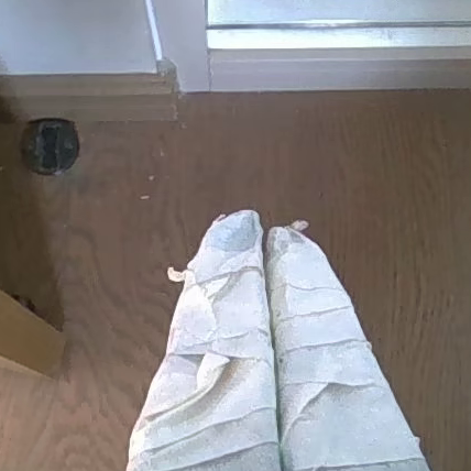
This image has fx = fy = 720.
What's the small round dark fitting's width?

6.1 centimetres

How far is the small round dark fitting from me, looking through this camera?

76.2 centimetres

